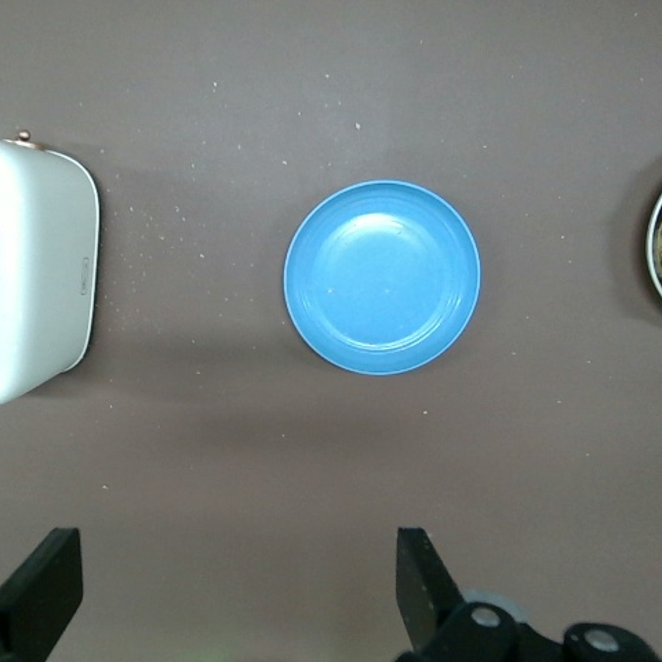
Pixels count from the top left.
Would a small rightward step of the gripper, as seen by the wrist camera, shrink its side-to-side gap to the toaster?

No

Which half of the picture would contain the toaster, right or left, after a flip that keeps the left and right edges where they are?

Left

